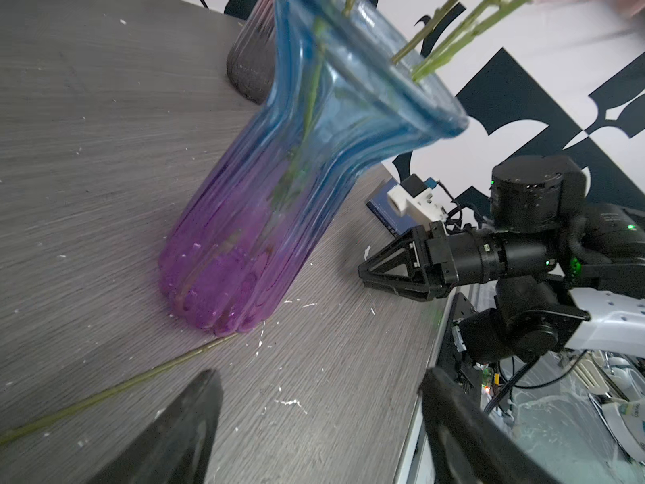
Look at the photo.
Along the viewing axis, the point at column 74, row 388 lies beyond the point at column 441, row 405 by 8.8 cm.
The vector from the vase located at column 256, row 209 to the point at column 140, row 254 has a length of 13.4 cm.
The scene depth at the vase located at column 256, row 209 is 15.7 cm.
Between the point at column 140, row 254 and the point at column 534, row 257, the one that comes first in depth is the point at column 140, row 254.
In this image, the point at column 525, row 243 is behind the point at column 218, row 302 by roughly 9.6 cm.
